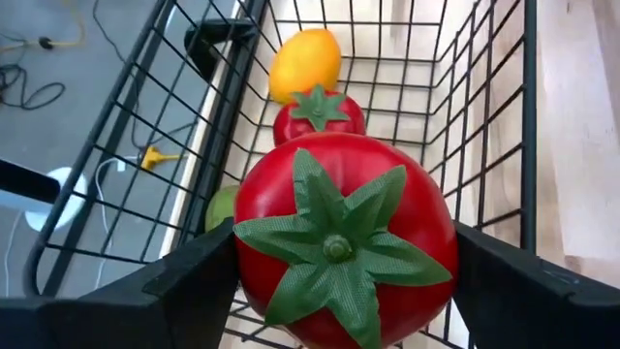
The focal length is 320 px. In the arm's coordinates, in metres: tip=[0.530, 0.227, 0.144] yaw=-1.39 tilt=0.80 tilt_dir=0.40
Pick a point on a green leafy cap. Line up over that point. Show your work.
Green leafy cap: pixel (345, 237)
Going straight down, the gripper lands at: (341, 232)
Error right in the picture ≈ 0.005 m
Error up in the picture ≈ -0.009 m
Picture right, in the arm's axes = (cos(yaw), sin(yaw)) = (cos(-1.39), sin(-1.39)) = (0.180, -0.984)
Picture up, in the arm's axes = (-sin(yaw), cos(yaw)) = (0.984, 0.180)
Move = error right · picture right + error up · picture up = 0.005 · (0.180, -0.984) + (-0.009) · (0.984, 0.180) = (-0.008, -0.007) m
Goal = tip + move = (0.530, 0.227) + (-0.008, -0.007) = (0.522, 0.220) m
Distance to move = √((-0.008)² + (-0.007)²) = 0.011 m
Lined up already (within 0.02 m)? 0.011 < 0.02, so yes
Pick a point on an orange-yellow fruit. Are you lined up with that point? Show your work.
Orange-yellow fruit: pixel (305, 59)
Going straight down, the gripper lands at: (341, 232)
Error right in the picture ≈ -0.032 m
Error up in the picture ≈ 0.161 m
Picture right, in the arm's axes = (cos(yaw), sin(yaw)) = (cos(-1.39), sin(-1.39)) = (0.180, -0.984)
Picture up, in the arm's axes = (-sin(yaw), cos(yaw)) = (0.984, 0.180)
Move = error right · picture right + error up · picture up = -0.032 · (0.180, -0.984) + 0.161 · (0.984, 0.180) = (0.153, 0.060) m
Goal = tip + move = (0.530, 0.227) + (0.153, 0.060) = (0.683, 0.287) m
Distance to move = √(0.153² + 0.060²) = 0.164 m
Lined up (within 0.02 m)? 0.164 ≥ 0.02, so no
